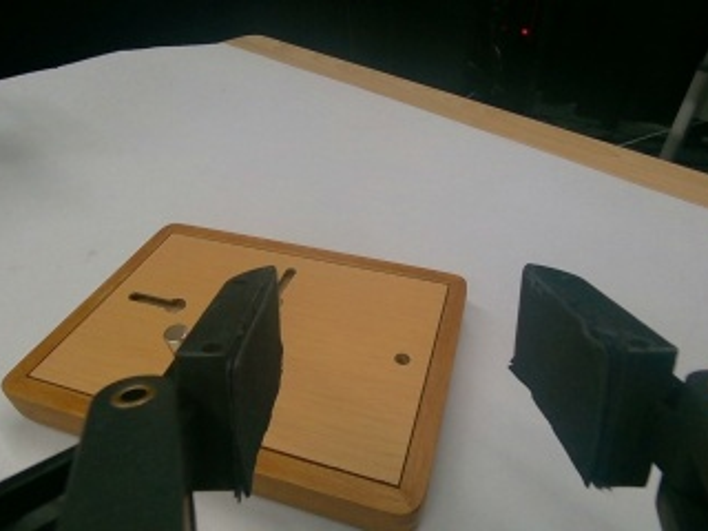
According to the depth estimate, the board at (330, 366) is 19.5cm from the camera.
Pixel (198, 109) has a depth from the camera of 44.9cm.
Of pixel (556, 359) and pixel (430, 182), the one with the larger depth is pixel (430, 182).
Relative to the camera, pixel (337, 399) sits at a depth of 18.3cm.
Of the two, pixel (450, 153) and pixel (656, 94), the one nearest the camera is pixel (450, 153).
